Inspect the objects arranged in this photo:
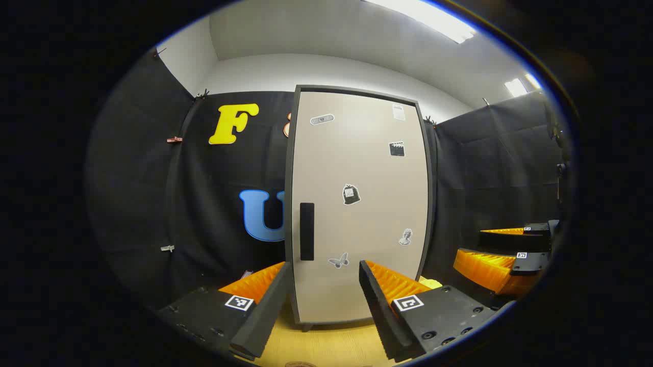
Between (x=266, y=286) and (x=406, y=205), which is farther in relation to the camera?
(x=406, y=205)

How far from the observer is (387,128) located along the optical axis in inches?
15.36

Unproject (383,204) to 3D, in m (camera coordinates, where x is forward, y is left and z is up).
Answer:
(0.375, -0.143, -0.050)

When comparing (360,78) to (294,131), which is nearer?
(294,131)

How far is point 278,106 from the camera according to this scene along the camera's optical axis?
2.890ft

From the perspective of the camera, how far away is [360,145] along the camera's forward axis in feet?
1.25

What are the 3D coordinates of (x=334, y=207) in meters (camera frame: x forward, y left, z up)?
(0.367, -0.023, -0.056)

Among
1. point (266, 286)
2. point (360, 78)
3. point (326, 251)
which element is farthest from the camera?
point (360, 78)

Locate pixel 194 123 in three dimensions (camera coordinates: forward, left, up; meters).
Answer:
(0.727, 0.848, 0.464)

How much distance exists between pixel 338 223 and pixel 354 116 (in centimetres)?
30.7

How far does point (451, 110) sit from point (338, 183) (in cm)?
212.4

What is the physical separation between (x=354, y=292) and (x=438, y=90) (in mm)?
2460

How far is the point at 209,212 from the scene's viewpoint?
28.28 inches

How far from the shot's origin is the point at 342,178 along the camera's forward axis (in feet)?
1.22

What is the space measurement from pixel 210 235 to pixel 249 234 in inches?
9.66

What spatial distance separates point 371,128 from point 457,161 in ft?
3.35

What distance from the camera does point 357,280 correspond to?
36.1 cm

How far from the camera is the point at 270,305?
76 millimetres

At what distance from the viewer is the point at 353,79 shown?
115.9 centimetres

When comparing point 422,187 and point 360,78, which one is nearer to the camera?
point 422,187

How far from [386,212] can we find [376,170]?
119 millimetres

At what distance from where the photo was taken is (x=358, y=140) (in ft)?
1.25

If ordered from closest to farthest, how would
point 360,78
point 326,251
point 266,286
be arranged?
point 266,286 → point 326,251 → point 360,78
